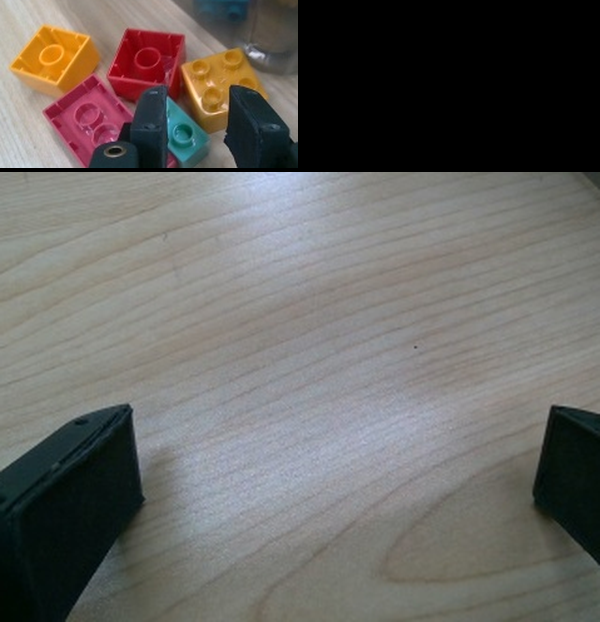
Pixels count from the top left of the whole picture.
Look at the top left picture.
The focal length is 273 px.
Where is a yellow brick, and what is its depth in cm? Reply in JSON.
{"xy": [218, 92], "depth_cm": 12.0}
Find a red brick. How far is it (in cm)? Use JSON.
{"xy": [147, 63], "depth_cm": 13.8}
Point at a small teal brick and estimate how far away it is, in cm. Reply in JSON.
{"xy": [184, 134], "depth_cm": 11.4}
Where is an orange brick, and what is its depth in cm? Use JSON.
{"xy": [54, 60], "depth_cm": 14.4}
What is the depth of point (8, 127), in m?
0.145
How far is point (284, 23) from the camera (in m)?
0.109
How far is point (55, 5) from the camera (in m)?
0.191
